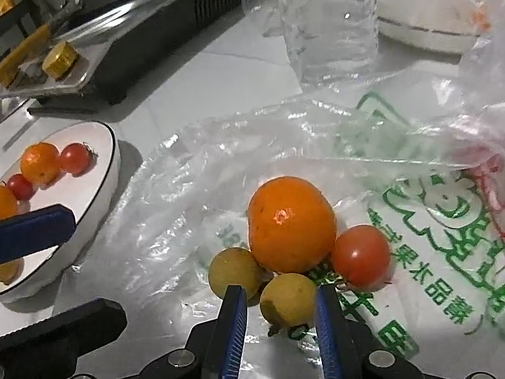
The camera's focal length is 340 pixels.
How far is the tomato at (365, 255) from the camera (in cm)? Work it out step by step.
Actual span ≈ 2.6 cm
Edge pixels: (343, 279), (385, 236)
Apparent span = sqrt((385 - 343)^2 + (279 - 236)^2) = 60 px
Depth = focal length * actual span / apparent span = 340 * 2.6 / 60 = 14.7 cm
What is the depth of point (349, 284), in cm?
15.5
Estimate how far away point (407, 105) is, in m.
0.162
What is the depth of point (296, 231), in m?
0.138
